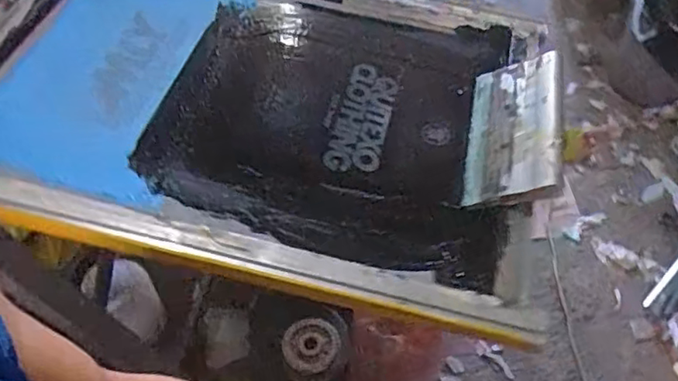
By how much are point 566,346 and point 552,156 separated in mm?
1009

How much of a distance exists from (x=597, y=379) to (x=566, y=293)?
0.234 m

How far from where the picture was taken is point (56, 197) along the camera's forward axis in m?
0.650

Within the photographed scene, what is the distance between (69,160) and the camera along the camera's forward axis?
27.86 inches

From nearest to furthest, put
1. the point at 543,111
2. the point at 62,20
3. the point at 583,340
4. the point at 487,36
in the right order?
the point at 543,111, the point at 62,20, the point at 487,36, the point at 583,340

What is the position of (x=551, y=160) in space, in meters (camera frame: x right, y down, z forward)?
(0.241, -0.034, 0.675)

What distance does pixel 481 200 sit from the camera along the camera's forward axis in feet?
2.308

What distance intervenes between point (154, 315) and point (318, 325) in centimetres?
41.5

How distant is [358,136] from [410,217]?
5.23 inches

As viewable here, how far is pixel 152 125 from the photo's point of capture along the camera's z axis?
75.8 cm

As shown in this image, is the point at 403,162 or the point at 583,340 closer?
the point at 403,162

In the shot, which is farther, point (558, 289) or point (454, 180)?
point (558, 289)

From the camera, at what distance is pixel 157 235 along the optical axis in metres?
0.636

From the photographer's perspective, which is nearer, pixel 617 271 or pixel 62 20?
pixel 62 20

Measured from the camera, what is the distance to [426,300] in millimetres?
623

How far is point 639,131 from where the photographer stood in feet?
6.340

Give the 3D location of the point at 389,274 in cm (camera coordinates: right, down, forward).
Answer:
(5.3, 8.8, 63.9)

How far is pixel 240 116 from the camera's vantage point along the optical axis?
78.0 centimetres

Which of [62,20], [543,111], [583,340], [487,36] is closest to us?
[543,111]

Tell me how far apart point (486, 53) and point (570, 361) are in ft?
3.160

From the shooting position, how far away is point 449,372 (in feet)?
4.964

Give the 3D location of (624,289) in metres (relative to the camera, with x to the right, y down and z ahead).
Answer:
(0.768, 0.265, 1.615)

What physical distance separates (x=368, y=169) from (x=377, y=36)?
248mm
